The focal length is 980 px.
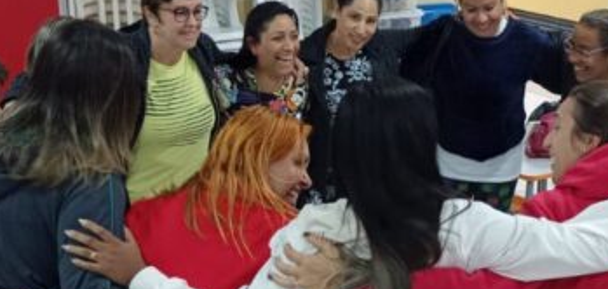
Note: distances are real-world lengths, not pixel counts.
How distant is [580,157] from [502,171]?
1841 millimetres

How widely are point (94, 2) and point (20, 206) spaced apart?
337 centimetres

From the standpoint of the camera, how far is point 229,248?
5.73ft

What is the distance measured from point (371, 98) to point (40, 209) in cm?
68

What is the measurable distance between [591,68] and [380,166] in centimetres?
175

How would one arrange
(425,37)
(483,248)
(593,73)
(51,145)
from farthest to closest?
1. (425,37)
2. (593,73)
3. (51,145)
4. (483,248)

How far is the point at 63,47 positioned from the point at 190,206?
384 mm

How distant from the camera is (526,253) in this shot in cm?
154

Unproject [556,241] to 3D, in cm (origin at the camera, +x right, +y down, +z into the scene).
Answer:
(41, 16, 154)

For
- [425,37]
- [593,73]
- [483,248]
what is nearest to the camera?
[483,248]

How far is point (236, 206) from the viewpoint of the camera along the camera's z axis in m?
1.76

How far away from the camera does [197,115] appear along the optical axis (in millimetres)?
3133

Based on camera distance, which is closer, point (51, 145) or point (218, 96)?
point (51, 145)

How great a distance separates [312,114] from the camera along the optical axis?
3.40m

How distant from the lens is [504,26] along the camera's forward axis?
3.54 metres

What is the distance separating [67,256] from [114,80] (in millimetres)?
335

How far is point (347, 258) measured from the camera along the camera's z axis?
1599 millimetres

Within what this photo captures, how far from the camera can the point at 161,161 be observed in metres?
2.92

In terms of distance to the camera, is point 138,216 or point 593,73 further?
point 593,73

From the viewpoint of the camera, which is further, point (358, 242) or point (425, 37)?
point (425, 37)

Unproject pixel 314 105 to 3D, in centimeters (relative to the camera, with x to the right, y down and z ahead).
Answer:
(4, -13, 341)

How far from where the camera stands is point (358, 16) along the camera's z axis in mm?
3411

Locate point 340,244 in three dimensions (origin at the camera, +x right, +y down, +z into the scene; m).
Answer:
(0.06, 0.16, 1.62)
